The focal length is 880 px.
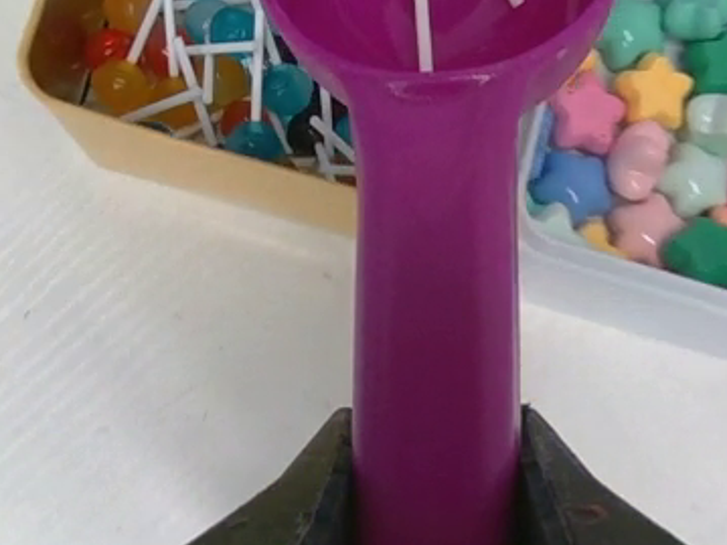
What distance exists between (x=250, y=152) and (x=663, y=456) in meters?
0.148

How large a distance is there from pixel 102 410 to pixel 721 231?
18.0cm

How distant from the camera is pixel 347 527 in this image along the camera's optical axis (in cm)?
10.4

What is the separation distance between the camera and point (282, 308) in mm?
253

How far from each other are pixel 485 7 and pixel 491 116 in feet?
0.102

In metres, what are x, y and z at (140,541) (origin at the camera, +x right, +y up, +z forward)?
(-0.060, -0.074, 0.241)

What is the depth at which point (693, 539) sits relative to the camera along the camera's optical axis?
24.9 cm

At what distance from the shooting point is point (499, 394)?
0.379ft

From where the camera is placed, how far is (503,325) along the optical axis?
0.119 meters

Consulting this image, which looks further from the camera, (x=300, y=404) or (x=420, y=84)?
(x=300, y=404)

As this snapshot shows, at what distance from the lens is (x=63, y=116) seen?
0.214m

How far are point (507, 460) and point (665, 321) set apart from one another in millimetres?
134

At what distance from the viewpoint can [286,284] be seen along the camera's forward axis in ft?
0.836

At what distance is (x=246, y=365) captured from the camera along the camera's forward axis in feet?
0.820

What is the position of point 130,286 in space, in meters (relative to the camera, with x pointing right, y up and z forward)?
(-0.064, -0.004, 0.252)

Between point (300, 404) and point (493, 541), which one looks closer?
point (493, 541)

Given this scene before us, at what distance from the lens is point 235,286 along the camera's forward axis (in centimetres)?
25.4

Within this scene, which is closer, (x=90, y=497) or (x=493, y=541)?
(x=493, y=541)

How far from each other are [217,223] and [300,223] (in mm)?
25

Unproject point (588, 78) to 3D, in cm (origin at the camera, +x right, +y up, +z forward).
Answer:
(6.6, 5.6, 25.3)

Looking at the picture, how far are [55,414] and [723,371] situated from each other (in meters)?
0.194
